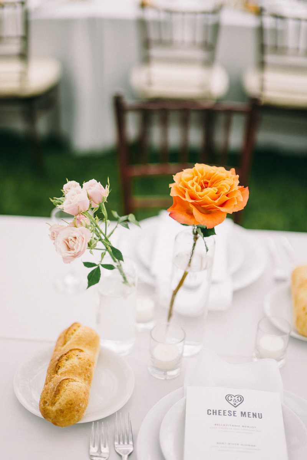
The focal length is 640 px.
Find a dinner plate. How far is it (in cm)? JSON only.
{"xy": [101, 387], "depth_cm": 90.1}
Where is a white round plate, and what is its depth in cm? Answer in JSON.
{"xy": [238, 254], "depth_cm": 118.1}
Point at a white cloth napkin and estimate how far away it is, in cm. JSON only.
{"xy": [166, 257], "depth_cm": 113.9}
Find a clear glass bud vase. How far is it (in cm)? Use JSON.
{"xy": [192, 286], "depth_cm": 96.4}
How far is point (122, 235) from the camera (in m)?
1.237
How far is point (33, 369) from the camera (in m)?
0.916
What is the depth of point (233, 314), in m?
1.070
